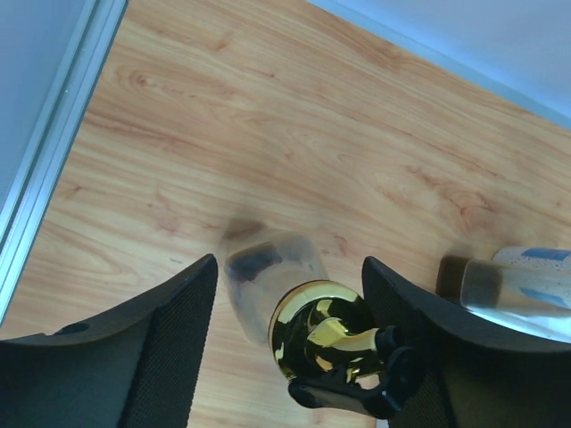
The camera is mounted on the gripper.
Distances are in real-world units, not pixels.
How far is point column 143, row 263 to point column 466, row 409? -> 32.9 centimeters.
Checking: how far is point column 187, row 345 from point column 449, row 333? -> 7.5 centimeters.
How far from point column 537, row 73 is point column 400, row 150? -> 19.1 centimeters.
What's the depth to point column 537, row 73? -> 40.7 centimeters.
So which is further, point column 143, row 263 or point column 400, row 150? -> Point column 400, row 150.
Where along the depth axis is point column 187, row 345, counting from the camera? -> 10.7 centimeters.
